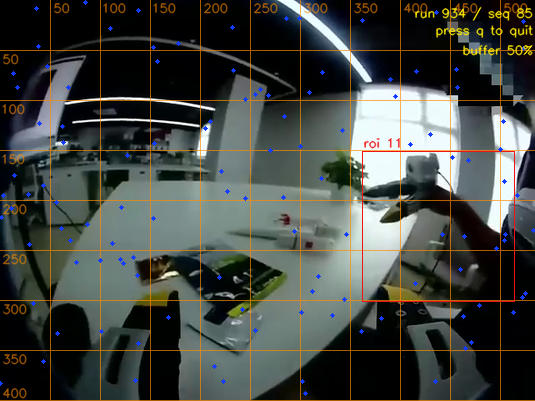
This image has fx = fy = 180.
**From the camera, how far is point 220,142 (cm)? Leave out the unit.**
279

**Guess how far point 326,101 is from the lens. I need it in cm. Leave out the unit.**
274

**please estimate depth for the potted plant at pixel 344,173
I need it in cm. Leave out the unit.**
113

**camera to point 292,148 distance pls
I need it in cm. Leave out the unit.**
336

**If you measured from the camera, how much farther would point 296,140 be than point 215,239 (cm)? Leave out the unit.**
294

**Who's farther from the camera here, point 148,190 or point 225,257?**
point 148,190

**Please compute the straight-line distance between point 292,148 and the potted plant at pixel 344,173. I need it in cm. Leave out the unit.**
243

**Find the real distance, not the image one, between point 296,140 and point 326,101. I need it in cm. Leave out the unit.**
100

